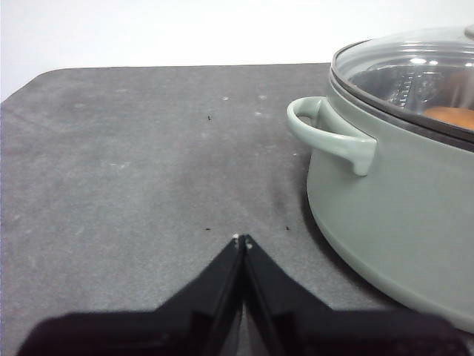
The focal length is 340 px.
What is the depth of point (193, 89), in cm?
60.2
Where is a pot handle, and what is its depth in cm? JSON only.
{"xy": [351, 144], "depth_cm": 19.6}
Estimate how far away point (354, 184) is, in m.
0.22
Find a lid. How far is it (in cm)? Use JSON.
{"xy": [415, 76], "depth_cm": 31.3}
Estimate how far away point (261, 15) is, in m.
0.69
